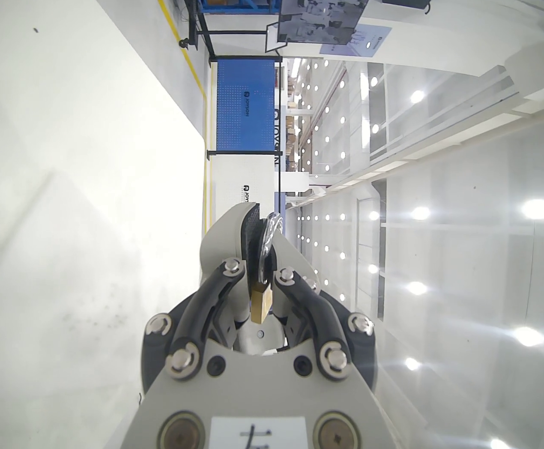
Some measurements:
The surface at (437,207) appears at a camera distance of 208 inches.
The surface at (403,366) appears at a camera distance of 241 inches.
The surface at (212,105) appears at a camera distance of 128 inches.
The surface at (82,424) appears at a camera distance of 8 inches.
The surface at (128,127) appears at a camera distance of 12 inches.
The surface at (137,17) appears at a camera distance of 50 inches.
